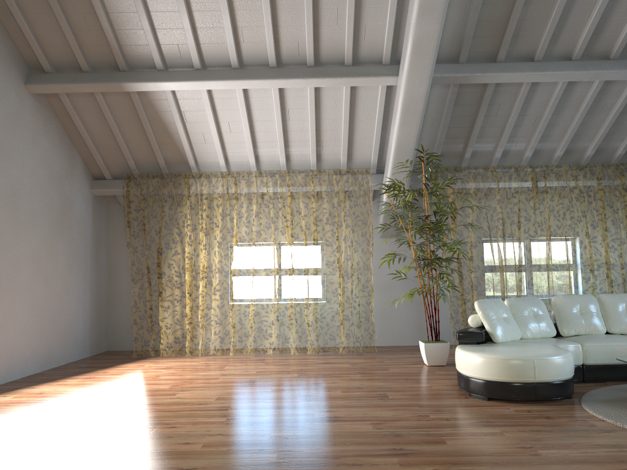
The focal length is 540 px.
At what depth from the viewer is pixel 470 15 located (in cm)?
562

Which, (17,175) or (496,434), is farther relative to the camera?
(17,175)

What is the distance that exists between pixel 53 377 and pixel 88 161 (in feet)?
10.3

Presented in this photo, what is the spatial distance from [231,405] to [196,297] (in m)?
12.0

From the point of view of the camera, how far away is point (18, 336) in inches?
231

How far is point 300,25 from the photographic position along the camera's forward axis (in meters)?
5.77

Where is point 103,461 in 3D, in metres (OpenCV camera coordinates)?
(-1.17, 1.26, 3.02)

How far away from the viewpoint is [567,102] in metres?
6.78

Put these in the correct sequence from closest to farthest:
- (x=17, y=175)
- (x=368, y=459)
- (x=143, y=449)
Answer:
(x=368, y=459)
(x=143, y=449)
(x=17, y=175)

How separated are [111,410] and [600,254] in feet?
36.9

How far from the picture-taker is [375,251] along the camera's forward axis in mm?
8394

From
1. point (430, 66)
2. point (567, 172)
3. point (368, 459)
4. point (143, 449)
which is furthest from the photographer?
point (567, 172)

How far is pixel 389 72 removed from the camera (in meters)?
6.08

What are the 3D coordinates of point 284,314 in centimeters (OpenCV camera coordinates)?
(-79, 216, 1480)

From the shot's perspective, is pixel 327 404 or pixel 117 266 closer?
pixel 327 404

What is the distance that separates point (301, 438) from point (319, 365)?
121 inches

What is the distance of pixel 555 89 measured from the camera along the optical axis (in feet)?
21.6

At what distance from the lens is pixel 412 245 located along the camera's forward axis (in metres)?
6.62

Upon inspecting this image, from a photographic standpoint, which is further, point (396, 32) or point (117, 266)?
point (117, 266)

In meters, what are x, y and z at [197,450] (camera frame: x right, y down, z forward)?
(-0.68, 1.27, 3.19)

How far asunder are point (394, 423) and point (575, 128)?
204 inches

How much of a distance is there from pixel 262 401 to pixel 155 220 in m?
13.4

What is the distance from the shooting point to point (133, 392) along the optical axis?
4.99 m
